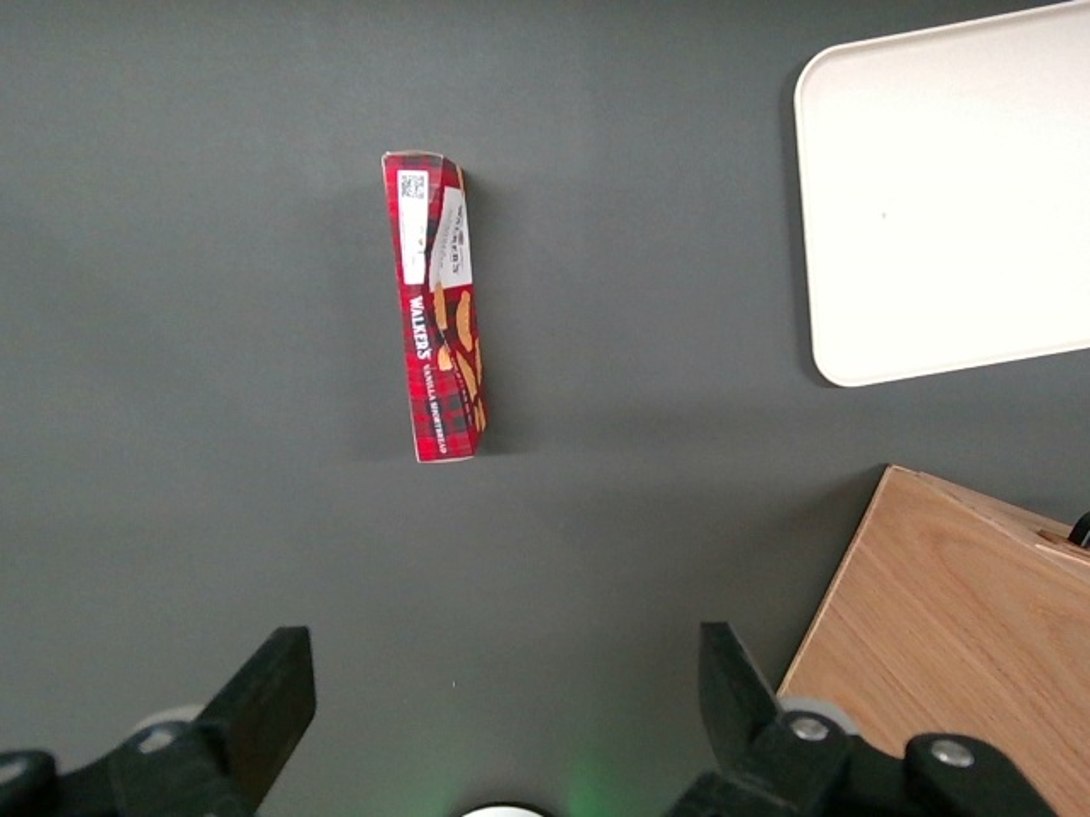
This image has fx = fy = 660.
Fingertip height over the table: 16.2 in.
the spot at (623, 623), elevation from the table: 0.0 in.
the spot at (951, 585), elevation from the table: 5.4 in.
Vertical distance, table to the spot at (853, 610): 2.0 in.
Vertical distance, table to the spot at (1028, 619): 8.0 in.
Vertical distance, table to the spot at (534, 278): 0.0 in.
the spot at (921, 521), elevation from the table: 3.1 in.
